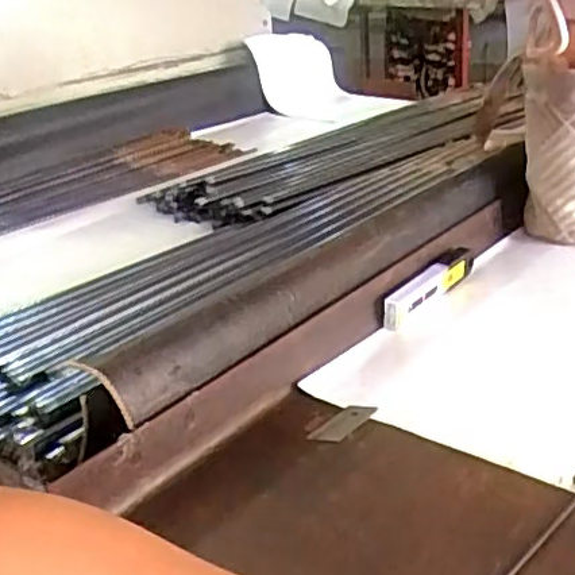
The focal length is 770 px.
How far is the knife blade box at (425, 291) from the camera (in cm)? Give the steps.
Opposite edges: (381, 320), (469, 254)
Physical span ≈ 8.8 cm
Span in the image = √((469 - 381)² + (320 - 254)²) = 110 px
Depth = focal length · physical span / span in the image = 770 · 8.8 / 110 = 61.6 cm
